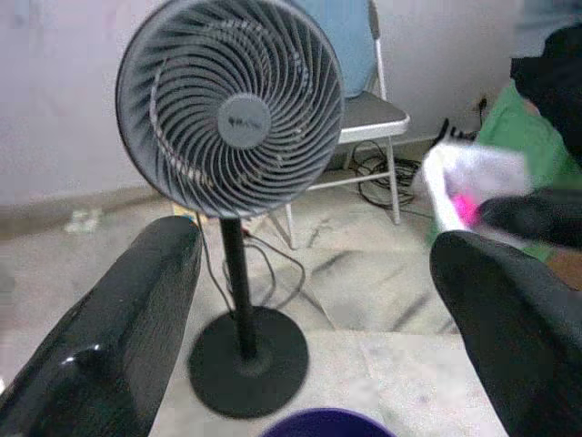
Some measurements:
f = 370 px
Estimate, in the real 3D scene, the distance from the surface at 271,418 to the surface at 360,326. 0.326 m
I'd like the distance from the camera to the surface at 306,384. 0.864 m
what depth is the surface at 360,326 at 0.990 m
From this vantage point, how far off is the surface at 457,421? 0.822 m
